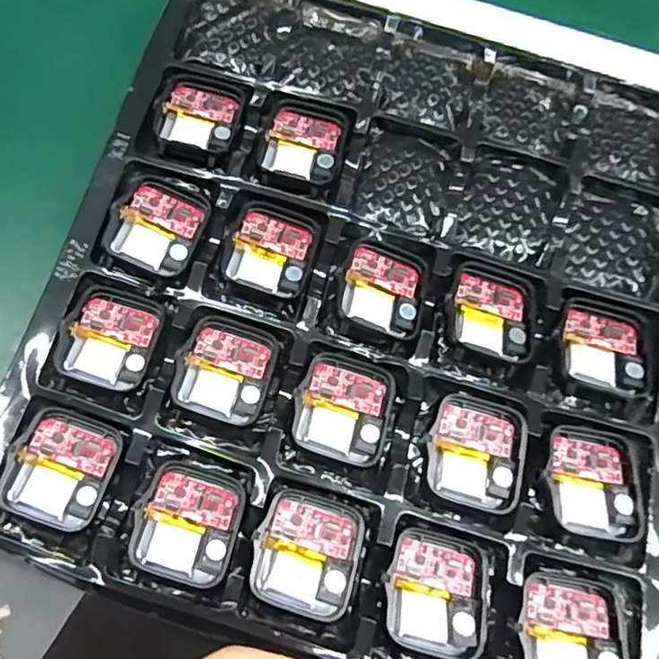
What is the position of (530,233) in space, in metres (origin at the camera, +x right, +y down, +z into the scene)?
(0.088, -0.042, 0.282)

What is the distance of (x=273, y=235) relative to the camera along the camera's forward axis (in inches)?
10.10

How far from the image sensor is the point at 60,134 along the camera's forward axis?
28.7cm

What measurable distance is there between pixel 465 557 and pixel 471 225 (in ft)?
0.470

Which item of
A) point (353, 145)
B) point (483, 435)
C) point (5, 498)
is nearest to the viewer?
point (5, 498)

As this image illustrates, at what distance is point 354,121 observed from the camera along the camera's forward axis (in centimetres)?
27.6

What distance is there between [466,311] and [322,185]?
0.273 feet

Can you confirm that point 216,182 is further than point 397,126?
No

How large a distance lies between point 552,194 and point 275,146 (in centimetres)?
12.9

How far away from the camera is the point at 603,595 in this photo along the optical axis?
9.14 inches

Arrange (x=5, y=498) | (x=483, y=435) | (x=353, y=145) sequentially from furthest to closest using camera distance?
(x=353, y=145) > (x=483, y=435) > (x=5, y=498)

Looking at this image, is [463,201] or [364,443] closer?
[364,443]

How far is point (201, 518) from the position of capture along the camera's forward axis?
213 millimetres

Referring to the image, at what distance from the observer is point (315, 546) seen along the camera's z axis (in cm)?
21.6

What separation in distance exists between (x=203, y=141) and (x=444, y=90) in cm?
12.0

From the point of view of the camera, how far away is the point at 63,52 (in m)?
0.305

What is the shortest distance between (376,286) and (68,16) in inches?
9.16

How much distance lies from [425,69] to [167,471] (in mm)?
228

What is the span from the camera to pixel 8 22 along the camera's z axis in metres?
0.299

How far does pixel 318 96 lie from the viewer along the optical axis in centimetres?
28.6

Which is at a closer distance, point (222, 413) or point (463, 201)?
point (222, 413)

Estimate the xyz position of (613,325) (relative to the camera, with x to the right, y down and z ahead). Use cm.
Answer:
(11.8, -0.1, 27.0)

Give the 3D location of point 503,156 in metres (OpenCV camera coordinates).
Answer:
(0.078, -0.080, 0.292)
